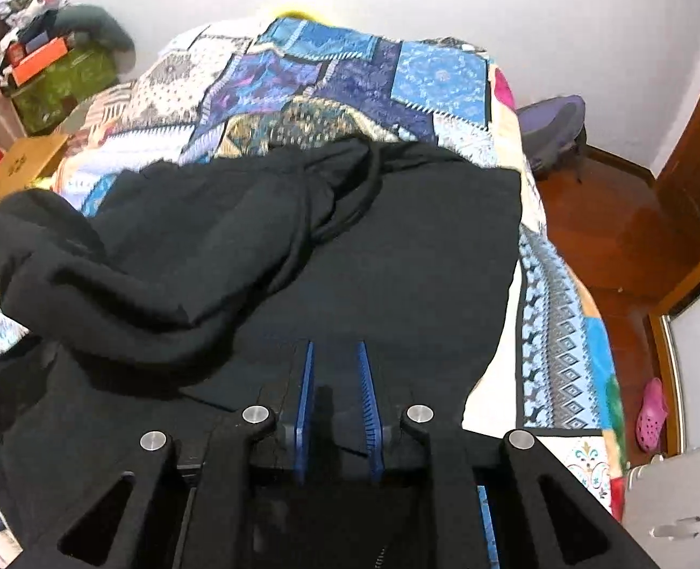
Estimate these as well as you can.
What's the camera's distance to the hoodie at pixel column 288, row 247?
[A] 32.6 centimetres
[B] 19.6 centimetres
B
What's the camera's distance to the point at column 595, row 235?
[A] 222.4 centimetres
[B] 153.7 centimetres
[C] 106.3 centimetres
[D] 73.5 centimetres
C
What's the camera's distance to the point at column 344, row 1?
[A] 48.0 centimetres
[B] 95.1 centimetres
B
